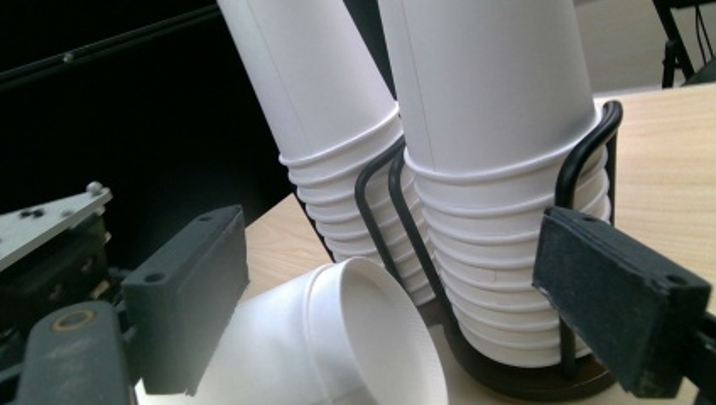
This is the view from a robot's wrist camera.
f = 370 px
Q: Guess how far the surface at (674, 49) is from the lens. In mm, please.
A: 860 millimeters.
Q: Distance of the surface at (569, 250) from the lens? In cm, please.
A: 8.2 centimeters.
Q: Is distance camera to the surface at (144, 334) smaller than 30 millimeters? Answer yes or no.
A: No.
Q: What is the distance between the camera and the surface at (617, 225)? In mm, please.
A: 268 millimeters.
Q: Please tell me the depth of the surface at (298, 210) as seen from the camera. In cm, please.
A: 53.4 centimeters.
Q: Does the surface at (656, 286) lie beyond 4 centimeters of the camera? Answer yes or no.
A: Yes.
